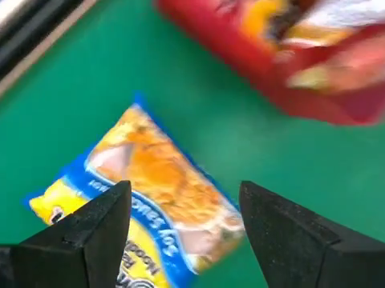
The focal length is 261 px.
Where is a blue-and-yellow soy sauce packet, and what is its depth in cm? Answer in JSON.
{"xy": [145, 192], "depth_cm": 18.1}
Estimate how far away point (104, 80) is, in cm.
20.7
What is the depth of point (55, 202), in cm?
18.0
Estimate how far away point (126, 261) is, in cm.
18.5
